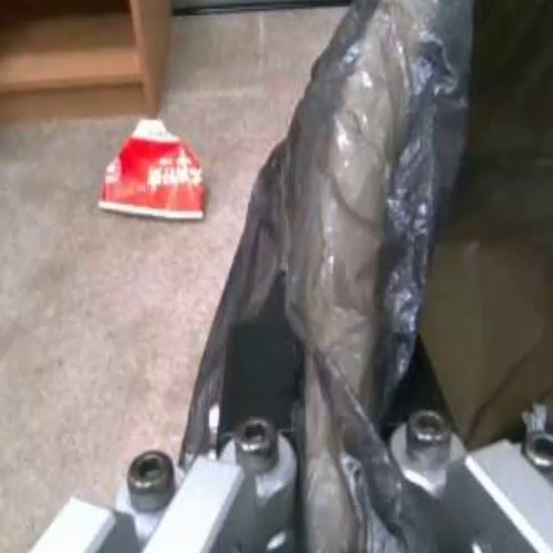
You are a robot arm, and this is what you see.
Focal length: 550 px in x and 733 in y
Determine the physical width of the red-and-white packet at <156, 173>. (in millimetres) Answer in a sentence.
The red-and-white packet at <156, 173> is roughly 146mm across.
